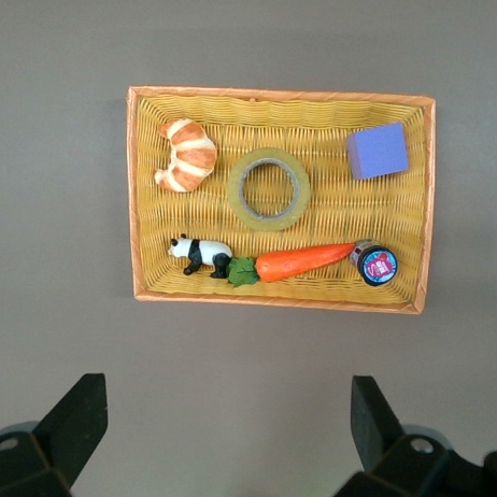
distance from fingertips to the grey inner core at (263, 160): 43cm
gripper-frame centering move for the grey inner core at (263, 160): 2cm to the right; 14cm up
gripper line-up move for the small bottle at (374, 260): 16cm to the right; 1cm up
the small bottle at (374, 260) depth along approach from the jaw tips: 36cm
